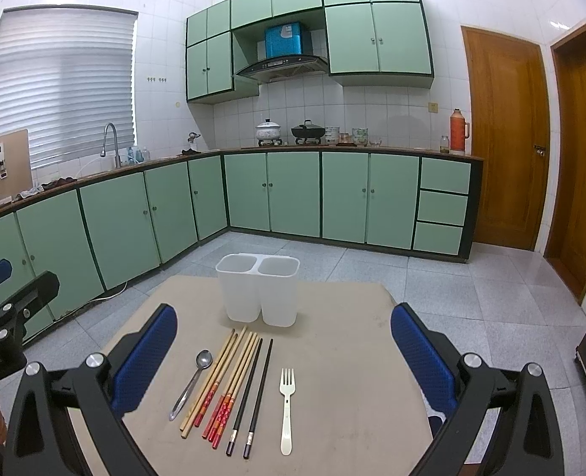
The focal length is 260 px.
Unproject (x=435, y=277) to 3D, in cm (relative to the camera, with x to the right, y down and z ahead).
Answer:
(94.1, 26.4, 151.9)

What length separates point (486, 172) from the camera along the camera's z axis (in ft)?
5.713

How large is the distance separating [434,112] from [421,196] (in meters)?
0.847

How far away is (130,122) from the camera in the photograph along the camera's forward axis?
1.760m

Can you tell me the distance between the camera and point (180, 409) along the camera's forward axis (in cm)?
29.3

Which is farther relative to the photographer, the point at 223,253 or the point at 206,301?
the point at 223,253

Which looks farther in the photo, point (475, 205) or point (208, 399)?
point (475, 205)

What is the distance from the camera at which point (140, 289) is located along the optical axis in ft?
4.847

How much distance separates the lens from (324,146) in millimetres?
1816

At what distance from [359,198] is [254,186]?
0.898m

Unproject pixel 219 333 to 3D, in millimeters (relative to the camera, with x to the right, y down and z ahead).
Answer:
(-140, 185, 461)

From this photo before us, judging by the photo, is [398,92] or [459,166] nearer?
[459,166]

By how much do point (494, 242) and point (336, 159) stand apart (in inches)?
66.90

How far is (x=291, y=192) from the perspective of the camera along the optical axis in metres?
2.054

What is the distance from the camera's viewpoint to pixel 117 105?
159.8cm

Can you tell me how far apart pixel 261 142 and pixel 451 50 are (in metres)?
1.980

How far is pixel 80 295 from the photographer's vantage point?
1.153 meters

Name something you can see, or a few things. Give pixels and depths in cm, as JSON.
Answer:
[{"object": "beige table", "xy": [346, 381], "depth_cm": 35.2}, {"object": "metal spoon", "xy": [192, 381], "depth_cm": 34.5}, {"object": "cream plastic fork", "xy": [286, 410], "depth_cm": 30.6}, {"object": "white two-compartment utensil holder", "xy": [258, 292], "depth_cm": 46.3}]
